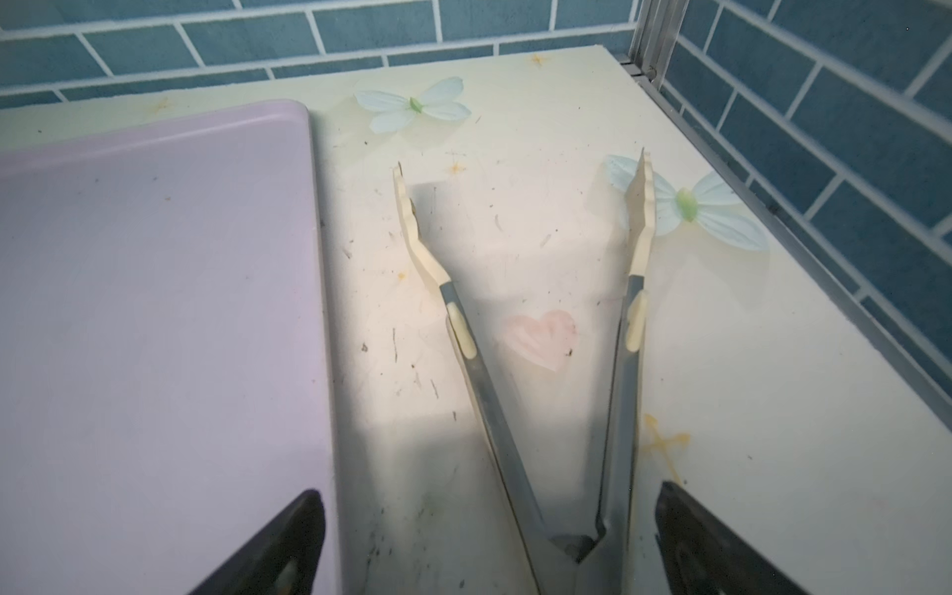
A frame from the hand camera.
**Should the hand be moved left or right to match up with the lilac tray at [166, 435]? Reply in plain English.**
My answer: left.

